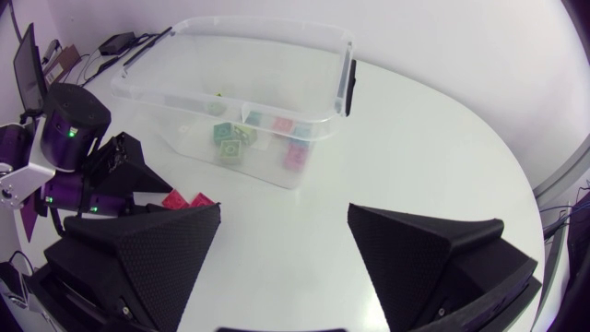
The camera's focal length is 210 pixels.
**Question:** Where in the image do you see any red bricks, and how far from the camera (in inches)?
**Answer:** <171, 199>, 11.0 inches

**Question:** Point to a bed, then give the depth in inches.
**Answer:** There isn't a bed in this view.

